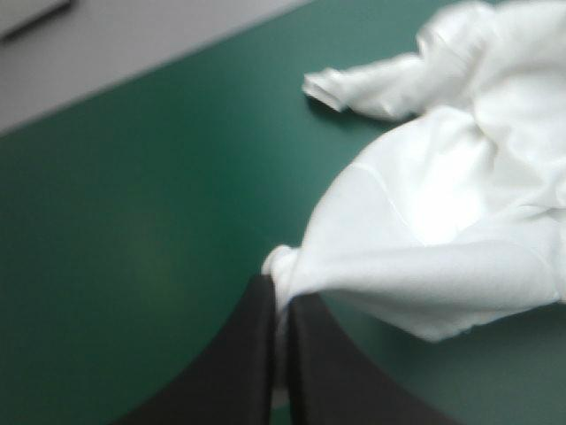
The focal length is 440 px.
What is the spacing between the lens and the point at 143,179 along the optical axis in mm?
465

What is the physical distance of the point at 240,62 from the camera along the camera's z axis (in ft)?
1.619

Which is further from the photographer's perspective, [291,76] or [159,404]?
[291,76]

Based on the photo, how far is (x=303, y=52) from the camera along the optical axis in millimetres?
478

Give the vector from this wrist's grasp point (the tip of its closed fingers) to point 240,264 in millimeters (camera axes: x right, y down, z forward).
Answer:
(-39, 37, 288)

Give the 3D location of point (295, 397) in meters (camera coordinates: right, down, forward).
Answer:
(0.003, 0.042, 0.090)

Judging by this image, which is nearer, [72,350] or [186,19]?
[72,350]

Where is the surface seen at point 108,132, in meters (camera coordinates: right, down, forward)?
(-0.195, -0.066, 0.500)

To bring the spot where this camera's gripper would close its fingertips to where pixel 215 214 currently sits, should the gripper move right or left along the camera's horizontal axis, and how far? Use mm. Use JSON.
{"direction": "left", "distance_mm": 65}

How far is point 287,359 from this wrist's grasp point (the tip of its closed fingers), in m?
0.018

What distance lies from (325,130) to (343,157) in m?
0.035

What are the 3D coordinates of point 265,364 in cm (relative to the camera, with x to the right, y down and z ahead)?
(-0.3, 3.2, 8.0)

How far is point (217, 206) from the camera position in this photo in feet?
1.424

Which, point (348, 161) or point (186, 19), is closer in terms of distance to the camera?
point (348, 161)

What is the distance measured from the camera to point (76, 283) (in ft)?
1.436

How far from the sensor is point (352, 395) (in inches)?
2.58

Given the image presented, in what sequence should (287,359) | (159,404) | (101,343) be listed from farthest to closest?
(101,343)
(287,359)
(159,404)

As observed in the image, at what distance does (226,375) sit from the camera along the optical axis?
7.1cm

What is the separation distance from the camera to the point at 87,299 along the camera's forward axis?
1.406 ft

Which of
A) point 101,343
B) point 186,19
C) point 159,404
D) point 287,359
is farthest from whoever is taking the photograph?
point 186,19

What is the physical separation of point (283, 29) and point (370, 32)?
9.7 cm

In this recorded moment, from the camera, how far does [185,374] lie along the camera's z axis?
7.2 centimetres

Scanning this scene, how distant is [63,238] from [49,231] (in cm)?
2.0

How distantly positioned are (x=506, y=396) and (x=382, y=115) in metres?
0.255

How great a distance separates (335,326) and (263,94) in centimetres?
40.4

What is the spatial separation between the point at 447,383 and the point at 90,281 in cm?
33.5

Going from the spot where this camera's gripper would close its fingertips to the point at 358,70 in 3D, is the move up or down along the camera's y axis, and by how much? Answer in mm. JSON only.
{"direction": "up", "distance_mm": 155}
